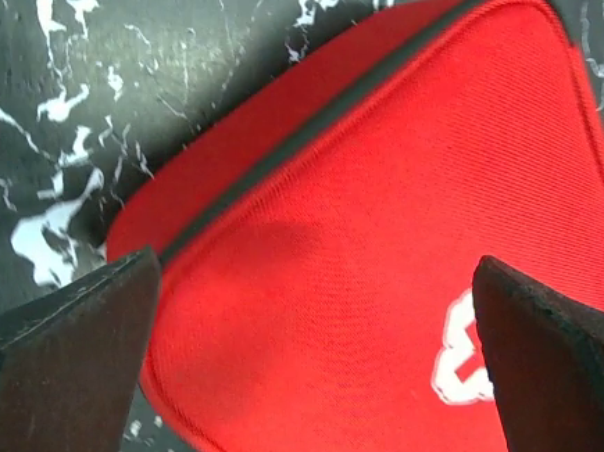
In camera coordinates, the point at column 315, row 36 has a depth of 27.5 centimeters.
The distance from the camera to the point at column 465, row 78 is 20.4 centimeters.
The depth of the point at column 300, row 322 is 19.3 centimeters.
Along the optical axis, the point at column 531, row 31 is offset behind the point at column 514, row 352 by 9.7 centimeters.
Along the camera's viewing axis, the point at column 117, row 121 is 24.3 centimeters out.
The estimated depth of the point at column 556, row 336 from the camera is 9.5 centimeters.
